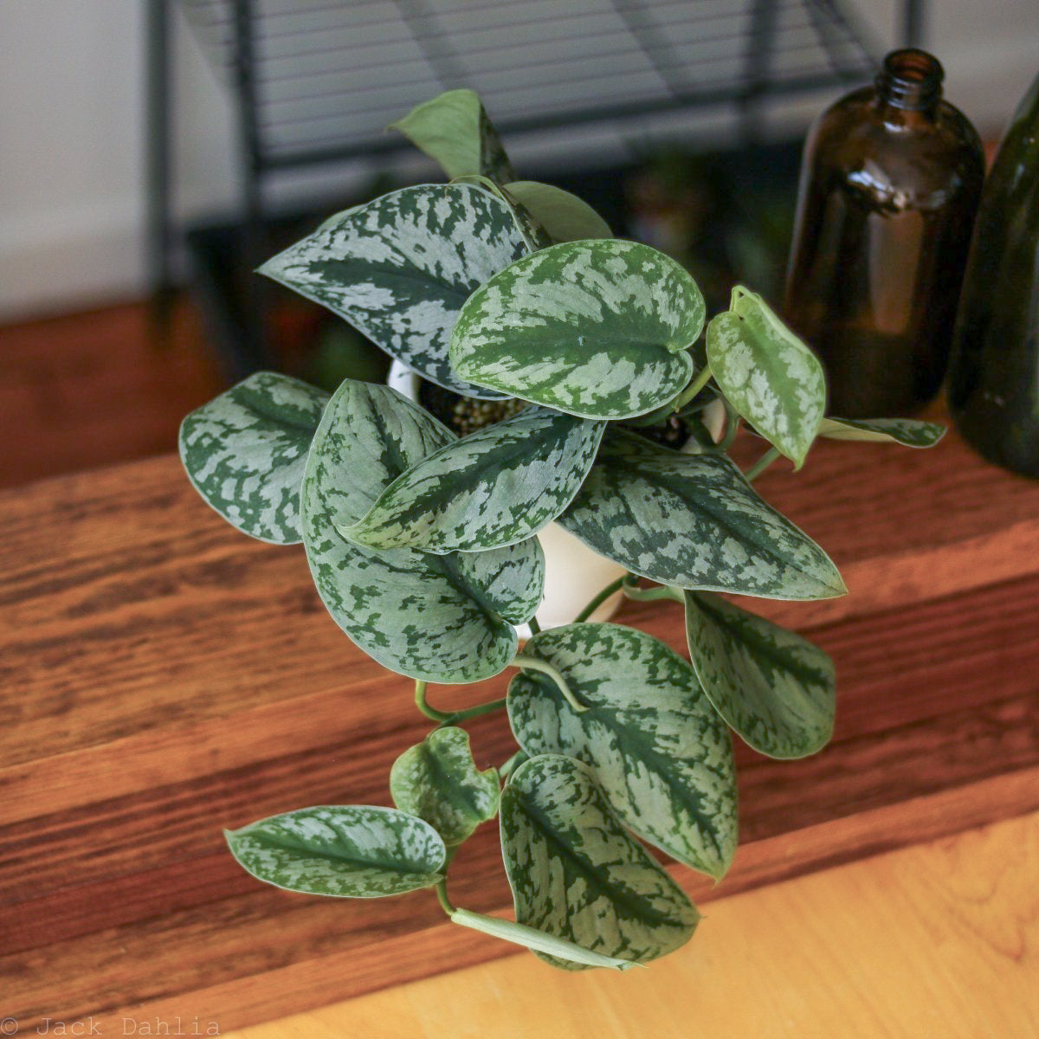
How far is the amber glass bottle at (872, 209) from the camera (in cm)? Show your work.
Edges: (914, 47), (842, 418)
Physical size ~ 15.6 cm
Apparent size = sqrt((914 - 842)**2 + (418 - 47)**2) = 378 px
Focal length ~ 2690 px
Depth = focal length * physical size / apparent size = 2690 * 15.6 / 378 = 111.0 cm
